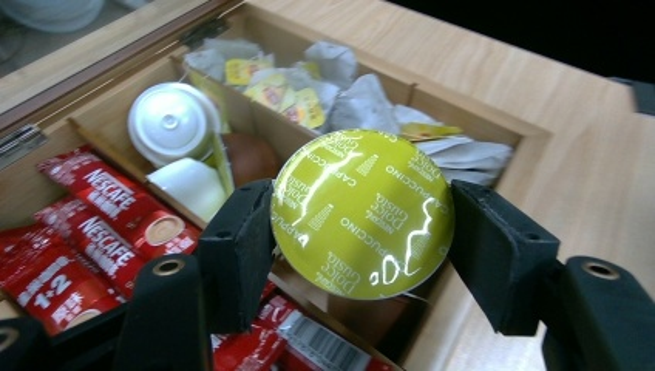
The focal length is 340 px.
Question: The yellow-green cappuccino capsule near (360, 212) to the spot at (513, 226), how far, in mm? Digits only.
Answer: 33

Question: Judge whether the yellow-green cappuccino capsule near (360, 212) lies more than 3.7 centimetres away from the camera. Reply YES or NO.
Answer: YES.

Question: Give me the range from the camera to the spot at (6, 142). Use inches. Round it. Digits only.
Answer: 7

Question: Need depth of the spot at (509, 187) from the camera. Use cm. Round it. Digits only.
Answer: 16

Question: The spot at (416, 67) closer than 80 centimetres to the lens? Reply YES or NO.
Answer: YES.

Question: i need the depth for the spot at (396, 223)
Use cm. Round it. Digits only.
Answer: 8

